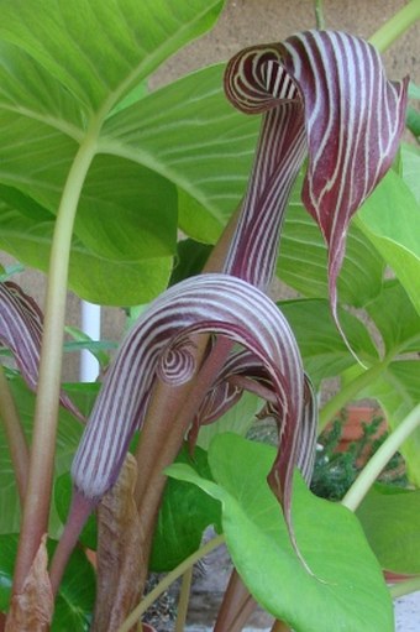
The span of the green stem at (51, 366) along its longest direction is 18.9 cm.
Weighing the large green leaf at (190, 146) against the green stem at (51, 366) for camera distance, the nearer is the green stem.
